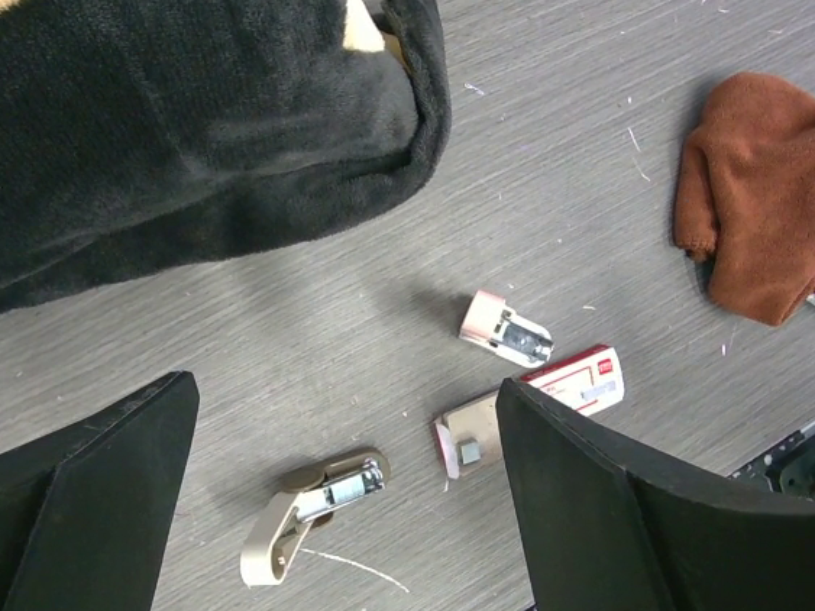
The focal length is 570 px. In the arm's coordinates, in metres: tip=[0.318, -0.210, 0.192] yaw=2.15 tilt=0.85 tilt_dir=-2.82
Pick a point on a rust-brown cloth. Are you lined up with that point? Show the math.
Rust-brown cloth: at (747, 187)
Spot straight below the gripper: (260, 329)
Gap right in the picture ≈ 0.303 m
Gap up in the picture ≈ 0.092 m
Picture right, in the arm's axes = (cos(yaw), sin(yaw)) = (cos(2.15), sin(2.15)) = (-0.547, 0.837)
Picture up, in the arm's axes = (-sin(yaw), cos(yaw)) = (-0.837, -0.547)
Move = gap right × picture right + gap up × picture up = 0.303 × (-0.547, 0.837) + 0.092 × (-0.837, -0.547) = (-0.243, 0.203) m
Target = tip + move = (0.318, -0.210) + (-0.243, 0.203) = (0.075, -0.007) m
Distance to move = √((-0.243)² + 0.203²) = 0.317 m
Lined up (within 0.02 m)? 0.317 ≥ 0.02, so no
